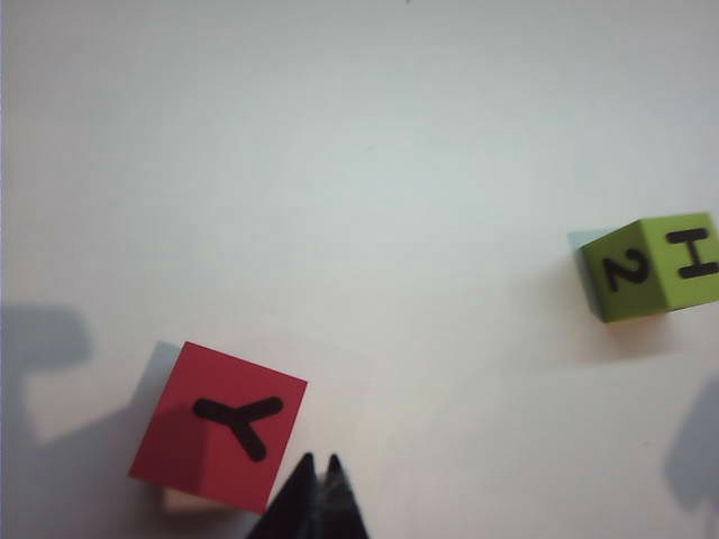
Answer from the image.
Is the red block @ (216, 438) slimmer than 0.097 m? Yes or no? Yes
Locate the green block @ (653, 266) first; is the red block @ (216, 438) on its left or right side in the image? Left
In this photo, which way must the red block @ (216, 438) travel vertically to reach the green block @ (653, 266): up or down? Up
